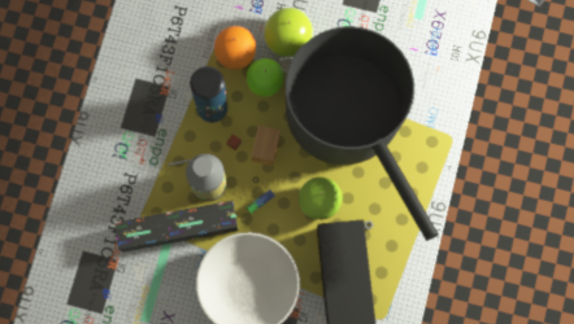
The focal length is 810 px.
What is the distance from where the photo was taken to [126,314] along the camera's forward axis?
129.9cm

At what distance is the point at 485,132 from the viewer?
2367 millimetres

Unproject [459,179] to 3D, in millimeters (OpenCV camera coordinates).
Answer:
(485, 51, 2332)

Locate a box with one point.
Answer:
(346, 275)

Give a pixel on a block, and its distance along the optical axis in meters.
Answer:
[265,145], 1.338 meters

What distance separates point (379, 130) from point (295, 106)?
147 millimetres

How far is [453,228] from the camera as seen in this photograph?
229.7 centimetres

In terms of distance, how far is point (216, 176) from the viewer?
125.5cm

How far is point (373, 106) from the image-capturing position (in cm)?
138.8

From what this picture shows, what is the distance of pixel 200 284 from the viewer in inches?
50.32

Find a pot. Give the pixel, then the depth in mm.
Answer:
(353, 104), 1389 mm

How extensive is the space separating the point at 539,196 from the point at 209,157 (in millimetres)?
1349

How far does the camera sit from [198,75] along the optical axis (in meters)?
1.258

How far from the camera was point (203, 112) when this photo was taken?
4.347 ft

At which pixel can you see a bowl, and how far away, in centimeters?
(247, 284), 131.1 centimeters

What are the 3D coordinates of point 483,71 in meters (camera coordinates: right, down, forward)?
(0.566, -0.258, 2.411)
